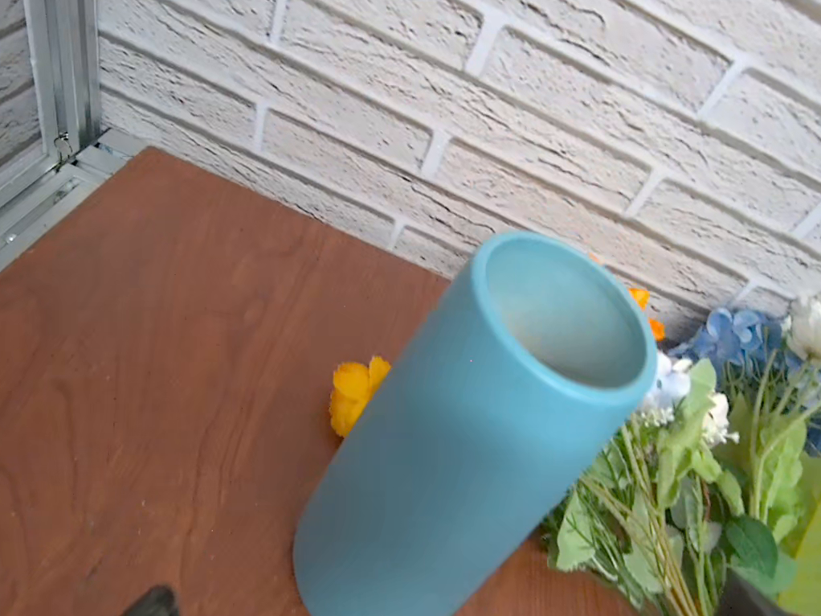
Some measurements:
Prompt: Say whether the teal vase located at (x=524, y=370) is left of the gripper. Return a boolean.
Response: false

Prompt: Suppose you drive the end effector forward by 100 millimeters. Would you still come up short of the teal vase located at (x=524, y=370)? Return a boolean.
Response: false

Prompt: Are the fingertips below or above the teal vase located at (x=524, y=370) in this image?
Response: below

